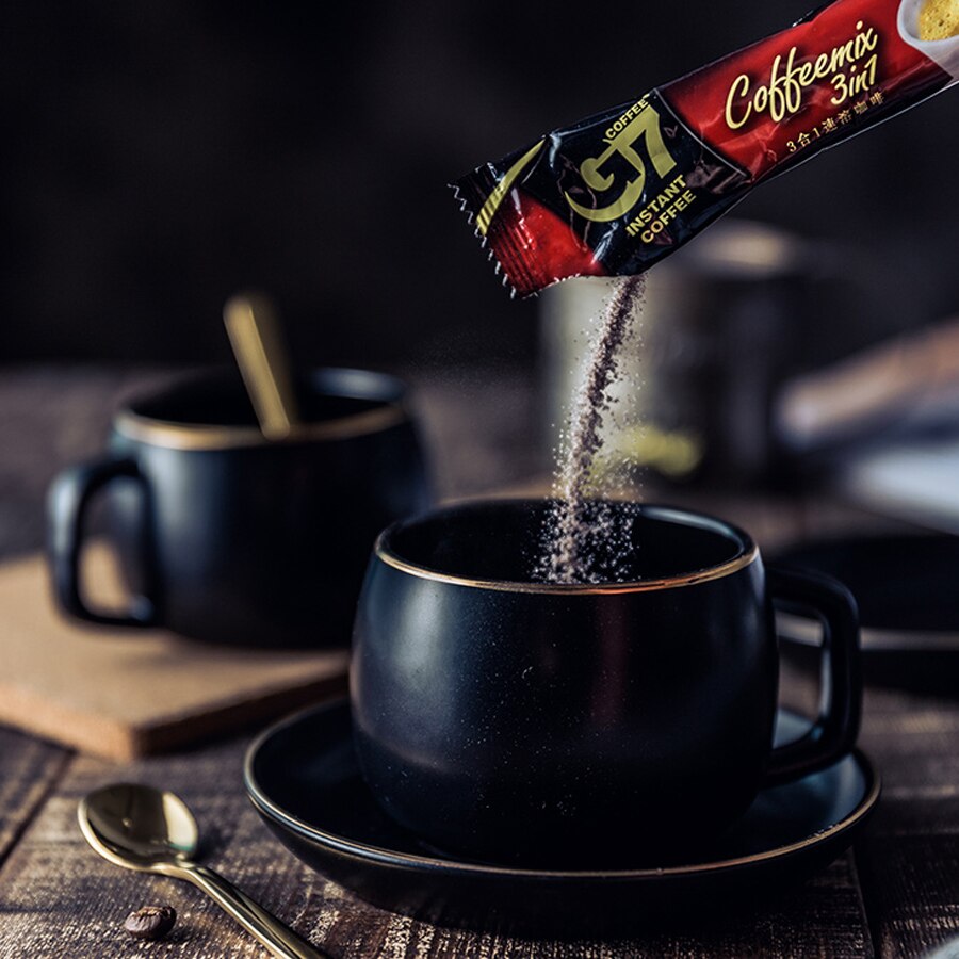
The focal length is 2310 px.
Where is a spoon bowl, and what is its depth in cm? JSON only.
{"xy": [139, 826], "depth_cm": 59.1}
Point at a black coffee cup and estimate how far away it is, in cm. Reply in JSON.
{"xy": [581, 684], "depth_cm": 51.3}
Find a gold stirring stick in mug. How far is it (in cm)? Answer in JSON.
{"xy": [262, 362], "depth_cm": 77.8}
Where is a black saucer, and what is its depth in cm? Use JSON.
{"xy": [538, 900], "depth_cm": 50.5}
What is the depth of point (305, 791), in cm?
57.2
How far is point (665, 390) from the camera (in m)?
0.926
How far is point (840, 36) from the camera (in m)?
0.516
